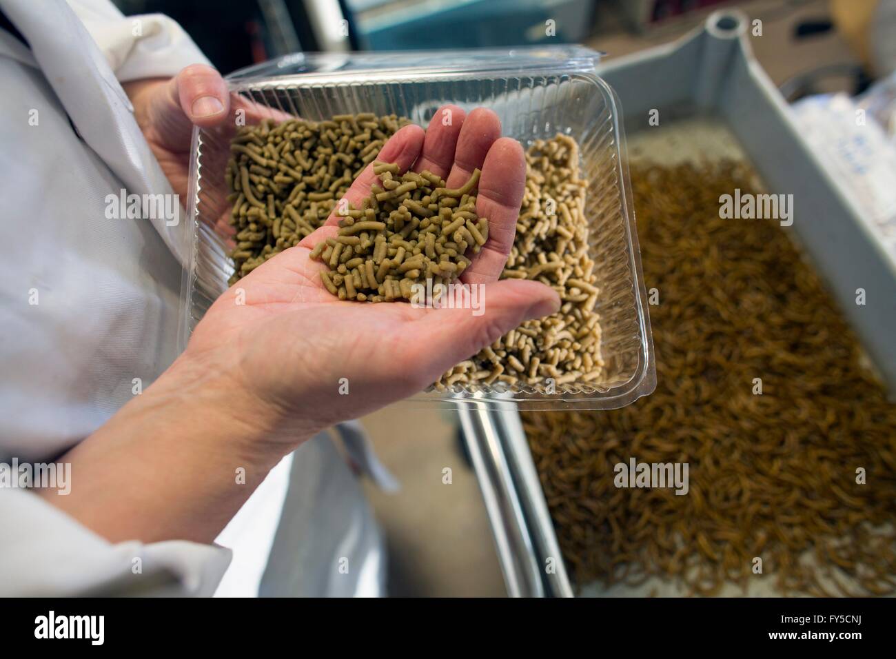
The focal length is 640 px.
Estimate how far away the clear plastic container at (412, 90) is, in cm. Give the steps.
Opposite edges: (190, 225), (634, 225)
True size ~ 23.0 cm
Size in pixels = 634 - 190 = 444 px
Distance from the camera = focal length * true size / size in pixels = 640 * 23.0 / 444 = 33.2 cm
